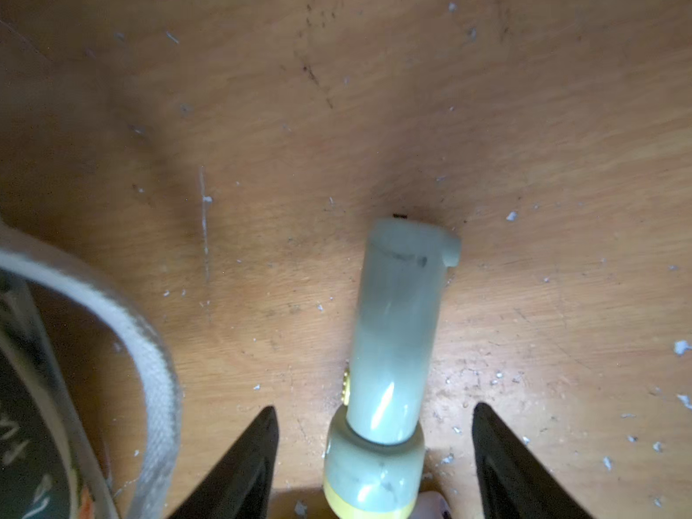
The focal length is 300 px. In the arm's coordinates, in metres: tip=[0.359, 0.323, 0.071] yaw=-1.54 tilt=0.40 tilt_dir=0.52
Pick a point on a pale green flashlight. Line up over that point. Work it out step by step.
Pale green flashlight: at (391, 339)
Spot straight below the gripper: (388, 381)
Offset right in the image ≈ 0.000 m
Offset up in the image ≈ 0.016 m
Image right, in the arm's axes = (cos(yaw), sin(yaw)) = (cos(-1.54), sin(-1.54)) = (0.031, -1.000)
Image up, in the arm's axes = (-sin(yaw), cos(yaw)) = (1.000, 0.031)
Move = offset right × image right + offset up × image up = 0.000 × (0.031, -1.000) + 0.016 × (1.000, 0.031) = (0.016, 0.000) m
Goal = tip + move = (0.359, 0.323) + (0.016, 0.000) = (0.375, 0.323) m
Length of the move = √(0.016² + 0.000²) = 0.016 m
Lined up before the move (within 0.02 m)? 0.016 < 0.02, so yes
